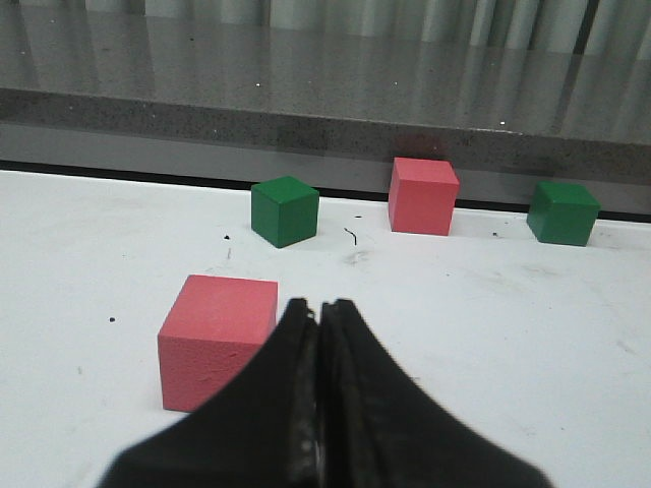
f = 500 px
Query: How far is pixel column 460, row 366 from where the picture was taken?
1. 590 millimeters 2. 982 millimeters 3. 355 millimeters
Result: 3
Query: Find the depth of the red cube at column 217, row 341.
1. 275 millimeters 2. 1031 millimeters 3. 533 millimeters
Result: 1
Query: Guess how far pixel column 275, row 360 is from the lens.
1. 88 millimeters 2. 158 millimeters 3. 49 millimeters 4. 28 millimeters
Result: 1
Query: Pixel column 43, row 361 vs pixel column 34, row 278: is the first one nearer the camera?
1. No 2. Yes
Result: 2
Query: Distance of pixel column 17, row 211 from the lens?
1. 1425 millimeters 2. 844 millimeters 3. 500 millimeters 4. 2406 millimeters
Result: 3
